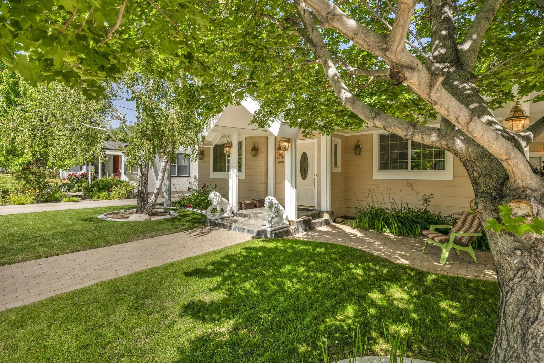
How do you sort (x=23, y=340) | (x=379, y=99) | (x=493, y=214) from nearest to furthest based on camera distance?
(x=493, y=214)
(x=23, y=340)
(x=379, y=99)

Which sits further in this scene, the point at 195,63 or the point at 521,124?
the point at 521,124

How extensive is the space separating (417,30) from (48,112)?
10.4m

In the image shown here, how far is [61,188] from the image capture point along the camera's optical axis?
15018mm

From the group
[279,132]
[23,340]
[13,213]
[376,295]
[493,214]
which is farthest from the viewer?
[13,213]

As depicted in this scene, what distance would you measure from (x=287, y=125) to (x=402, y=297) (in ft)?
16.6

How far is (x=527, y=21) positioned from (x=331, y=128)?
3420mm

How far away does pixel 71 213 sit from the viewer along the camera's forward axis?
33.4ft

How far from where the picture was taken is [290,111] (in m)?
6.23

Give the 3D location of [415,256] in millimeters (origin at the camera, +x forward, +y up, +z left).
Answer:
(5533, -1543, -2975)

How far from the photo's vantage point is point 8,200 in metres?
12.2

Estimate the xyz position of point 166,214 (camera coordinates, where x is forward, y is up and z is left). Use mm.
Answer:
(10015, -1270, 4070)

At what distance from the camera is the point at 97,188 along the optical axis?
50.9 feet

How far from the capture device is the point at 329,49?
5211 mm

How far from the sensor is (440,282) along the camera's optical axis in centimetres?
416

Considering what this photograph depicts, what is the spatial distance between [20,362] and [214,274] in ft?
7.87

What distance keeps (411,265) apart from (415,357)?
280 centimetres

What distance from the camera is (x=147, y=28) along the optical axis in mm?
2390

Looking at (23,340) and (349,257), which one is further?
(349,257)

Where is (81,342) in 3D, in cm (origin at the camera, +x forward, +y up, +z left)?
(262, -161, 191)

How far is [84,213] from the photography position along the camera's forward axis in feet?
33.4

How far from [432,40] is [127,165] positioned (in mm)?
8508
